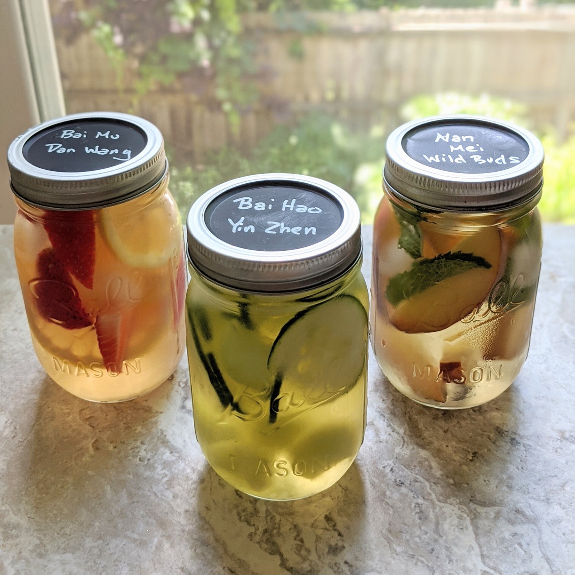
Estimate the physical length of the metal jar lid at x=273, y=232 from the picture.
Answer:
Around 7.3 cm
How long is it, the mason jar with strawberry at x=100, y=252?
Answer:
Around 13.7 cm
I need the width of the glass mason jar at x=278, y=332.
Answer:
Around 7.7 cm
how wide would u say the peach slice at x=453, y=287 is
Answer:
Around 3.4 cm
